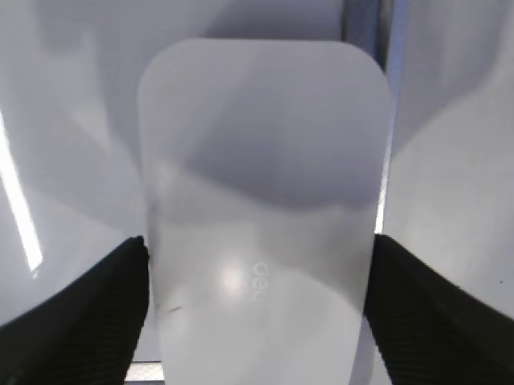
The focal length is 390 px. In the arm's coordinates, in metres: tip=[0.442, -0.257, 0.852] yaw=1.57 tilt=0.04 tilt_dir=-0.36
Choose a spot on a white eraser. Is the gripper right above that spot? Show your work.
White eraser: at (261, 201)
Where the gripper would land: (255, 260)
Gap right in the picture ≈ 0.001 m
Gap up in the picture ≈ 0.026 m
Picture right, in the arm's axes = (cos(yaw), sin(yaw)) = (cos(1.57), sin(1.57)) = (0.001, 1.000)
Picture up, in the arm's axes = (-sin(yaw), cos(yaw)) = (-1.000, 0.001)
Move = gap right × picture right + gap up × picture up = 0.001 × (0.001, 1.000) + 0.026 × (-1.000, 0.001) = (-0.026, 0.001) m
New position = tip + move = (0.442, -0.257) + (-0.026, 0.001) = (0.416, -0.256) m
Distance to move = √((-0.026)² + 0.001²) = 0.026 m
Lined up (within 0.02 m)? 0.026 ≥ 0.02, so no
